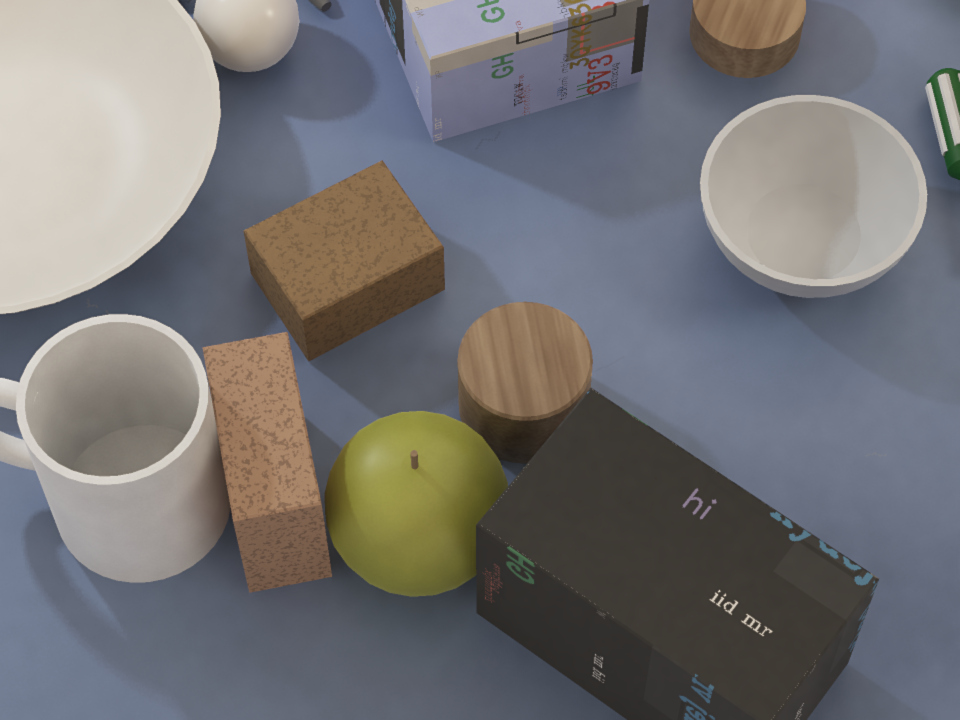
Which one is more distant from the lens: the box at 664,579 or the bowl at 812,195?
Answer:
The bowl.
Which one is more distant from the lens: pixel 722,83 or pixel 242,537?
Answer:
Pixel 722,83.
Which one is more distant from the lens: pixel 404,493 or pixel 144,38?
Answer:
Pixel 144,38.
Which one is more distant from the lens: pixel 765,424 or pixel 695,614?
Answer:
Pixel 765,424.
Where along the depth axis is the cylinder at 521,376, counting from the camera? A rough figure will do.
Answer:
Around 87 centimetres.
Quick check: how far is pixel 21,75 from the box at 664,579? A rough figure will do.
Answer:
Around 37 centimetres.
